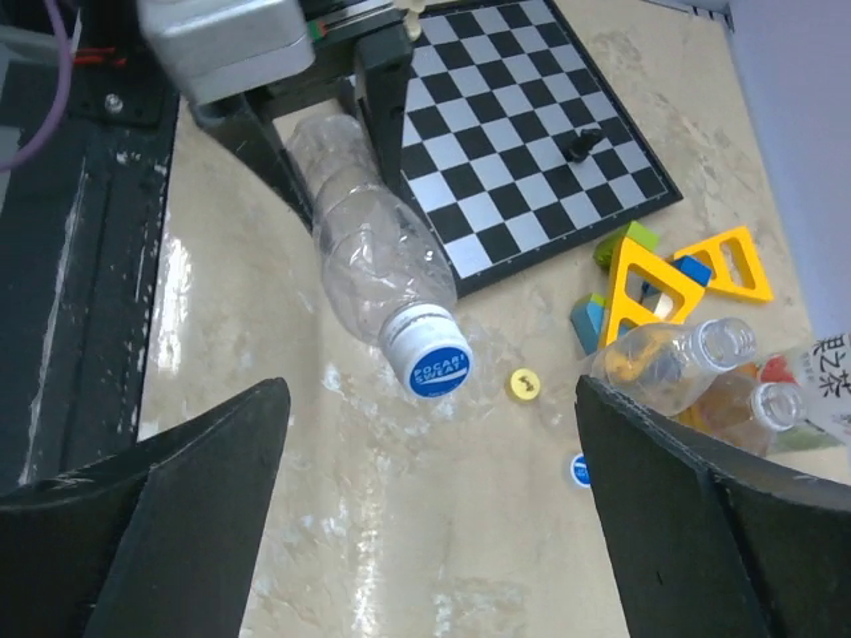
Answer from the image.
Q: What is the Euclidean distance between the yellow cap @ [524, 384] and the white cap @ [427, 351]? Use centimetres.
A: 29.8 centimetres.
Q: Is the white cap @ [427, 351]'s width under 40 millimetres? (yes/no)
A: Yes.
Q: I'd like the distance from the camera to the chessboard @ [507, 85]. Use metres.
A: 0.565 metres.
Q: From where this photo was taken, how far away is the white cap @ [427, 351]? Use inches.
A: 7.4 inches.
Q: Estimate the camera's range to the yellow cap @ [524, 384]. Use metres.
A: 0.471 metres.
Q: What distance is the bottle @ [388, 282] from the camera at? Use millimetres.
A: 214 millimetres.
